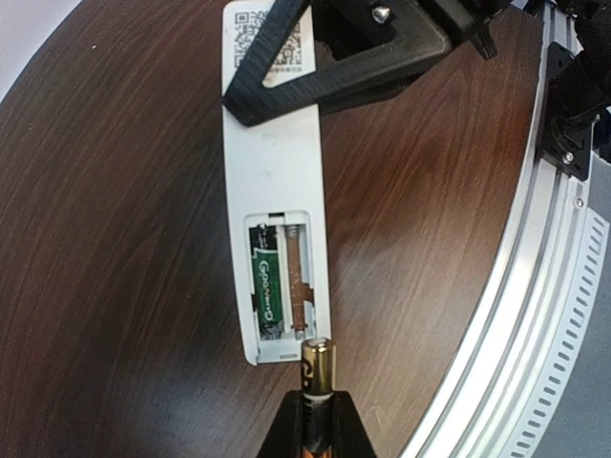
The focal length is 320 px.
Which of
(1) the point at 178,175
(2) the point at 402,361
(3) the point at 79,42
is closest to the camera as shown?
(2) the point at 402,361

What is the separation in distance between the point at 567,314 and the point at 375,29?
0.954ft

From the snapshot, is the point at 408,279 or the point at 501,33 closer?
the point at 408,279

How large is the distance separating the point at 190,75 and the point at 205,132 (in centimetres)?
8.0

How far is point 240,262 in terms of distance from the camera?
117mm

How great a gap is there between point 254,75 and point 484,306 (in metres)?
0.240

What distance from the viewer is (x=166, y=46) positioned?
30.5 cm

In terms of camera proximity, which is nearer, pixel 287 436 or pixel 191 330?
pixel 287 436

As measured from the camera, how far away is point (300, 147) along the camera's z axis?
11.2 cm

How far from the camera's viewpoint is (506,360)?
0.226 m

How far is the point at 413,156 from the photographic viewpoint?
0.869 ft

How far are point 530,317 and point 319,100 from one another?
25.5cm

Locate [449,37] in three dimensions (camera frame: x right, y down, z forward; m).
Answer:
(0.046, -0.068, 0.088)

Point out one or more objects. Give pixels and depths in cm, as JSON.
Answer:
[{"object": "green battery", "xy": [268, 286], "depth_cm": 11.9}, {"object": "remote", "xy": [277, 171], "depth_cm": 11.2}, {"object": "gold battery", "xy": [316, 367], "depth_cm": 9.1}]

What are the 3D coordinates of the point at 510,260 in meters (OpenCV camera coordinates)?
(0.171, 0.018, 0.243)

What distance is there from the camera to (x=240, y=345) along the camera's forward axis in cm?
23.9

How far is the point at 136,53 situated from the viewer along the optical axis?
0.306 m

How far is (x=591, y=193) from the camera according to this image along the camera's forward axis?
0.251m
